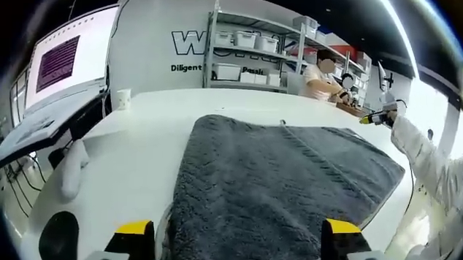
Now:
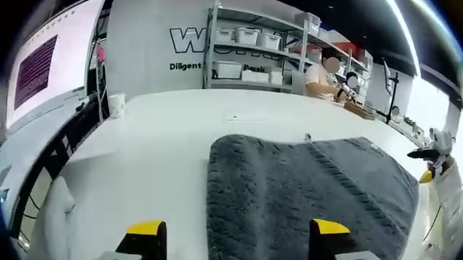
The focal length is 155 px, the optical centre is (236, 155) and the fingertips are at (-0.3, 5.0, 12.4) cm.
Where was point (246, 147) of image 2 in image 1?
[220, 123]
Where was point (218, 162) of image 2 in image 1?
[192, 134]
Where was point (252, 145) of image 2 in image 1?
[225, 122]
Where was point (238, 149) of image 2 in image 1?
[212, 123]
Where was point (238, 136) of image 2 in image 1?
[215, 115]
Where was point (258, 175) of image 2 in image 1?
[227, 146]
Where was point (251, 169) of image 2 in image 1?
[221, 140]
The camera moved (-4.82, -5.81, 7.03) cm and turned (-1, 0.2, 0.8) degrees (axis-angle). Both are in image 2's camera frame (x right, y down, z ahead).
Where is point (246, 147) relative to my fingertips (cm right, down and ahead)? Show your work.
In image 1: (220, 123)
Lens distortion: small
Corrected for the turn = (220, 123) rotated by (1, -0.2, -0.8) degrees = (219, 120)
Disparity in x = 219 - 246 = -27 px
Pixels from centre = 219 - 236 = -17 px
Depth = (focal length · move right - pixels from centre · move ahead) / disparity = (155 · (-4.82) - (-17) · 7.03) / (-27) = (-747.1 - (-119.51)) / (-27) = -627.59 / (-27) = 23.2 cm
Right of the camera = (x - centre x) · depth / focal length = (246 - 236) · 23.2 / 155 = 1.5 cm
Down from the camera = (y - centre y) · depth / focal length = (147 - 155) · 23.2 / 155 = -1.2 cm
From the fingertips = (right, down, depth) - fingertips = (1.5, -1.2, 23.2) - (-0.3, 5.0, 12.4) = (1.8, -6.2, 10.8) cm
Between the fingers? no
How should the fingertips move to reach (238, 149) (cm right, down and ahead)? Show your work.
In image 1: (212, 123)
Lens distortion: small
Corrected for the turn = (212, 123) rotated by (1, -0.2, -0.8) degrees = (211, 120)
Disparity in y = 120 - 149 = -29 px
Pixels from centre = 120 - 155 = -35 px
Depth = (focal length · move down - pixels from centre · move ahead) / disparity = (155 · (-5.81) - (-35) · 7.03) / (-29) = (-900.55 - (-246.05)) / (-29) = -654.5 / (-29) = 22.6 cm
Right of the camera = (x - centre x) · depth / focal length = (238 - 236) · 22.6 / 155 = 0.3 cm
Down from the camera = (y - centre y) · depth / focal length = (149 - 155) · 22.6 / 155 = -0.9 cm
From the fingertips = (right, down, depth) - fingertips = (0.3, -0.9, 22.6) - (-0.3, 5.0, 12.4) = (0.6, -5.9, 10.2) cm
Between the fingers? no
